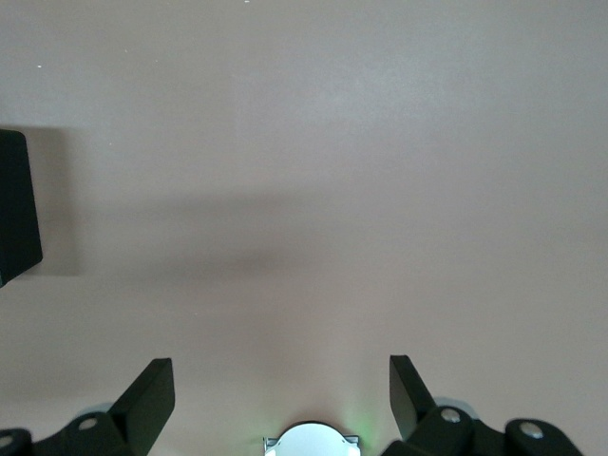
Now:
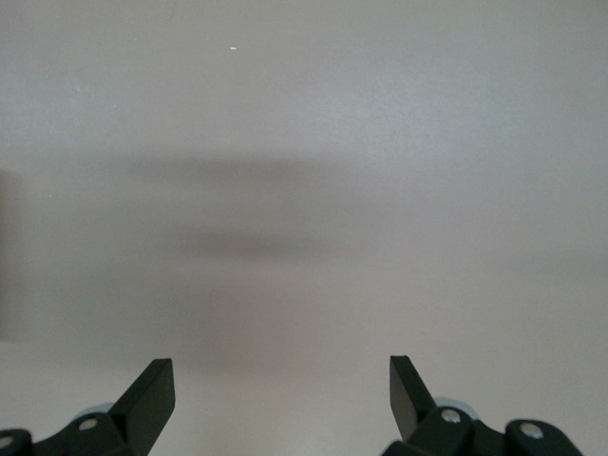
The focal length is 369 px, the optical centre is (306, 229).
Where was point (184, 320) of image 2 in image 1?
[232, 234]
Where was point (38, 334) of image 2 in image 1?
[111, 264]
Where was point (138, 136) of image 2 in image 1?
[180, 82]
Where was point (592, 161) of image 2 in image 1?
[544, 57]
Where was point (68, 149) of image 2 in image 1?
[124, 101]
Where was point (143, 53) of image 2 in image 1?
[179, 13]
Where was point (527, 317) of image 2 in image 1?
[510, 194]
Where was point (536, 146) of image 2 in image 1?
[498, 50]
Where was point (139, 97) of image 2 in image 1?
[178, 50]
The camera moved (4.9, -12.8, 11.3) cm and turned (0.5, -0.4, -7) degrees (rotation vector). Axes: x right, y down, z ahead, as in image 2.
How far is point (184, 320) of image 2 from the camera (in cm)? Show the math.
Match in image 1: (232, 234)
Lens distortion: small
Corrected for the turn = (232, 234) rotated by (-0.5, 0.4, 7) degrees = (234, 228)
Disparity in y = 228 - 320 = -92 px
Pixels from centre = 228 - 229 = -1 px
Depth = (focal length * move down - pixels from centre * move ahead) / disparity = (369 * (-12.8) - (-1) * 11.3) / (-92) = (-4723.2 - (-11.3)) / (-92) = -4711.9 / (-92) = 51.2 cm
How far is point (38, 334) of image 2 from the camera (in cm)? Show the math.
Match in image 1: (111, 264)
Lens distortion: small
Corrected for the turn = (111, 264) rotated by (-0.5, 0.4, 7) degrees = (111, 243)
Disparity in y = 243 - 334 = -91 px
Pixels from centre = 243 - 229 = 14 px
Depth = (focal length * move down - pixels from centre * move ahead) / disparity = (369 * (-12.8) - 14 * 11.3) / (-91) = (-4723.2 - 158.2) / (-91) = -4881.4 / (-91) = 53.6 cm
